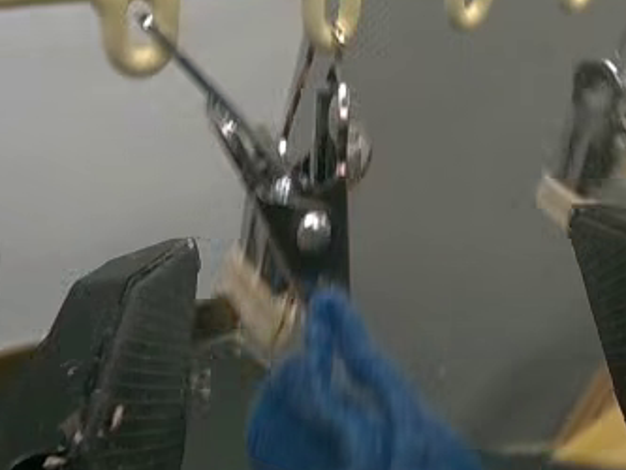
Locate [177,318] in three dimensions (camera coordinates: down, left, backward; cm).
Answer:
(1.1, 1.8, -10.0)

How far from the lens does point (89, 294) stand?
87 mm

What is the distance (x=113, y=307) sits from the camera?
0.08m

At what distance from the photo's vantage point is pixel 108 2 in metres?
0.14

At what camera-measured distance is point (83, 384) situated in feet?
0.24

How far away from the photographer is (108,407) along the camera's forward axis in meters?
0.07

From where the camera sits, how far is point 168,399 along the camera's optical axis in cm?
9.0

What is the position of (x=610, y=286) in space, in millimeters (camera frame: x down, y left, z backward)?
(6, -38, -93)

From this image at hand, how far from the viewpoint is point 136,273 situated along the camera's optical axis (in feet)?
0.30

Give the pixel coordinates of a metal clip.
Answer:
(303, 211)

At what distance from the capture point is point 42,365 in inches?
2.97
